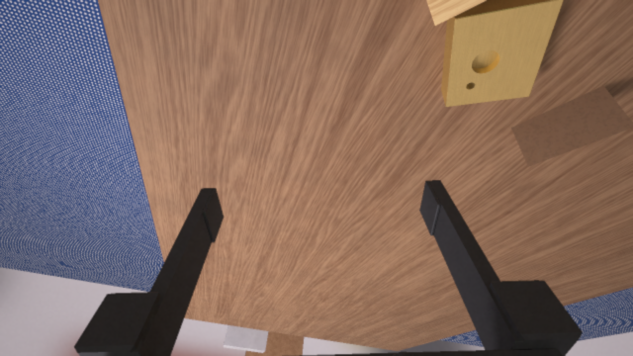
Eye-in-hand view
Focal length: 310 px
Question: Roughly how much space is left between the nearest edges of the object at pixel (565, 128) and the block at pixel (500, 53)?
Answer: 5.3 centimetres

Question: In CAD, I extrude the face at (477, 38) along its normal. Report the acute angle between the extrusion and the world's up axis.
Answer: 0 deg

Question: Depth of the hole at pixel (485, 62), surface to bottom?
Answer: 0.7 centimetres

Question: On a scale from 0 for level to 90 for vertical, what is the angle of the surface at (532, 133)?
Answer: 90 deg

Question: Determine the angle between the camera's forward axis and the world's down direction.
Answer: 52 deg

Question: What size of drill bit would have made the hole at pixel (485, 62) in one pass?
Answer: 1.9 centimetres

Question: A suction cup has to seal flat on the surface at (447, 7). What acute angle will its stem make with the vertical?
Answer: 0 deg

